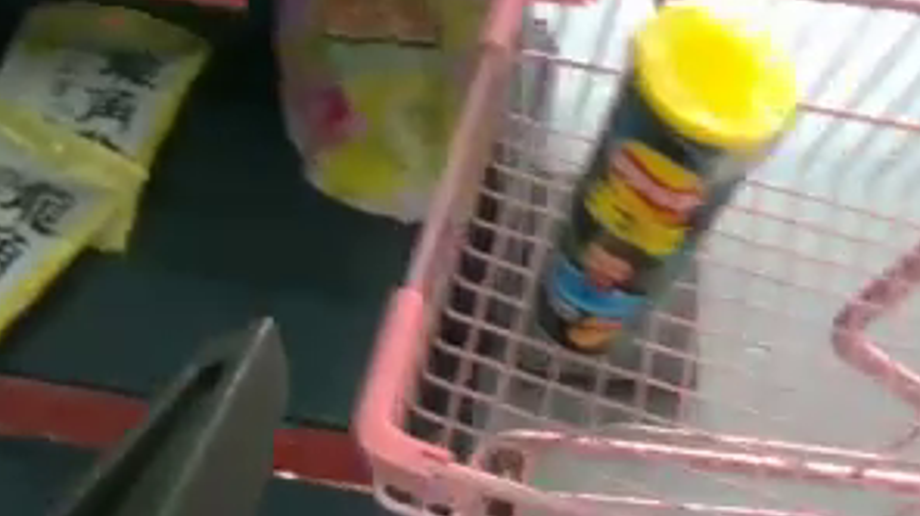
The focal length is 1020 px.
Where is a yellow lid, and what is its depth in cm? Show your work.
Location: (716, 82)
Opposite edges: (636, 44), (786, 119)
Apparent span = sqrt((786 - 636)**2 + (119 - 44)**2) = 168 px
Actual span ~ 6.6 cm
Depth = focal length * actual span / apparent span = 1020 * 6.6 / 168 = 40.1 cm
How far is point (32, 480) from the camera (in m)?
1.00
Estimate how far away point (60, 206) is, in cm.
65.1
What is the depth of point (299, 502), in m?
1.01
